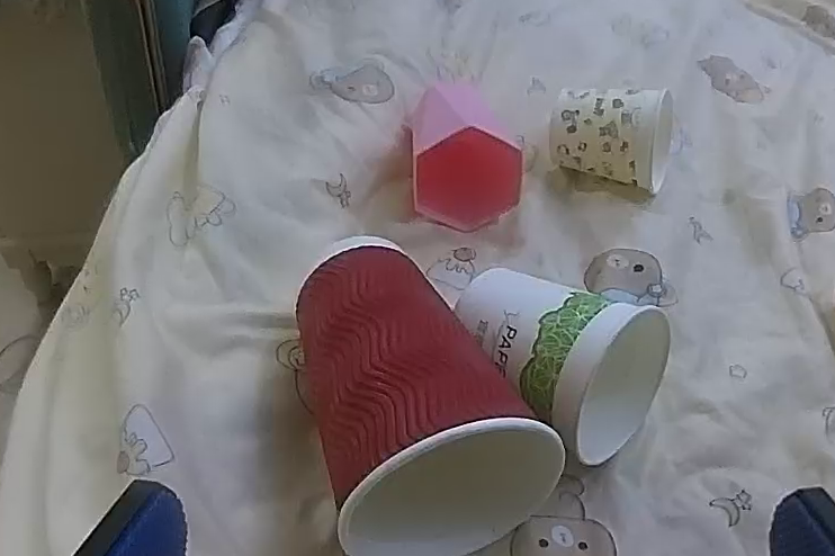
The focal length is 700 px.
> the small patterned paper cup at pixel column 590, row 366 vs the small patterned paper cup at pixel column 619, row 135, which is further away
small patterned paper cup at pixel column 619, row 135
